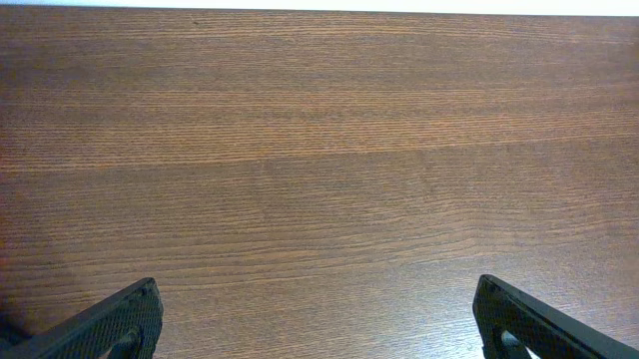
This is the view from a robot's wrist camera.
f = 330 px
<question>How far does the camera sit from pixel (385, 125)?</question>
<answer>31.1 centimetres</answer>
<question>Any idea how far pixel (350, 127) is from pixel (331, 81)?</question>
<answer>4.8 centimetres</answer>
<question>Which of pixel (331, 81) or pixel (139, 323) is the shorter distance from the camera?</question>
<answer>pixel (139, 323)</answer>
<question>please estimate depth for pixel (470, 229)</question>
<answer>30.6 centimetres</answer>
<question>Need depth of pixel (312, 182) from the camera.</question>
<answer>29.0 centimetres</answer>
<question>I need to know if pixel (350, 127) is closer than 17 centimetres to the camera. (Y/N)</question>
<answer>N</answer>
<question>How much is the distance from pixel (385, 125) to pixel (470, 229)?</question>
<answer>12.8 centimetres</answer>
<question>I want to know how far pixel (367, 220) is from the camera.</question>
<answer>29.2 centimetres</answer>
